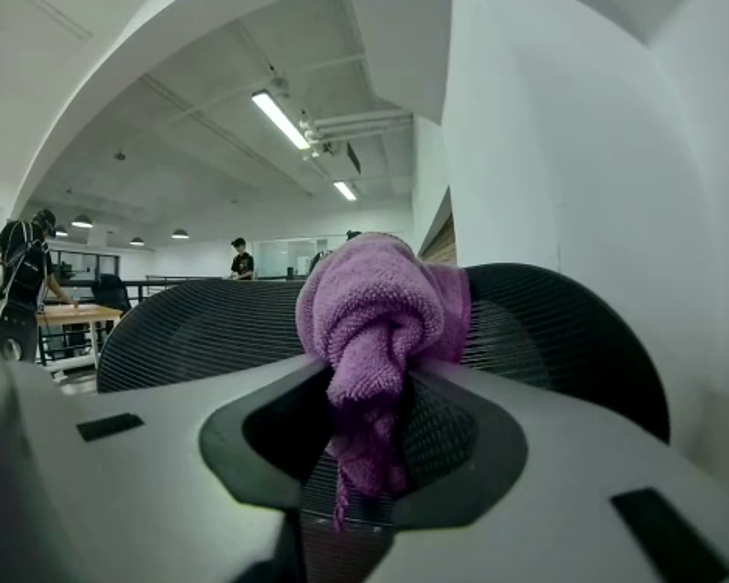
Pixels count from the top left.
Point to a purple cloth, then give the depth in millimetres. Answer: x=376, y=335, 75 mm
